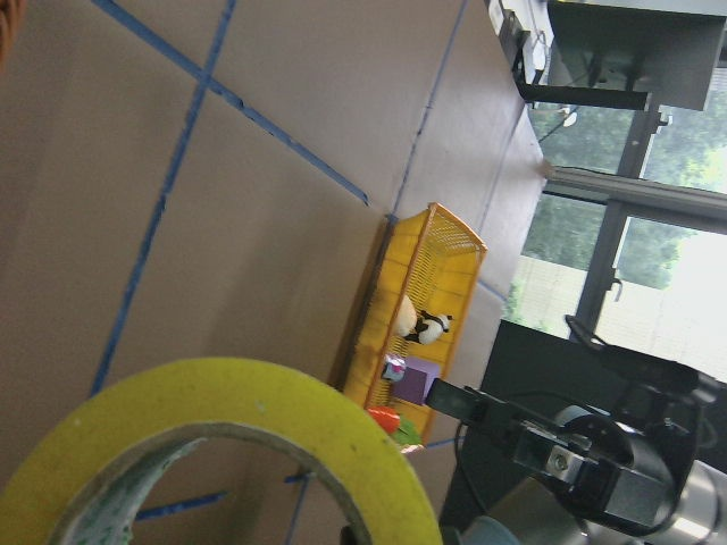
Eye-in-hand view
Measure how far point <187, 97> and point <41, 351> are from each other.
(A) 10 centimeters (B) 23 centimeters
B
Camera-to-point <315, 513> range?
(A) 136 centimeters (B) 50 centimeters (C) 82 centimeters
C
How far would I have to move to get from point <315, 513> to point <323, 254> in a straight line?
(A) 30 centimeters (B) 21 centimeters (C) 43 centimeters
C
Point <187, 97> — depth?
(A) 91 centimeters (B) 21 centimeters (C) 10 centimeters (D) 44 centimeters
D
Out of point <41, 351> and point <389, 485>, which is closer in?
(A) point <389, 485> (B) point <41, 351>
A
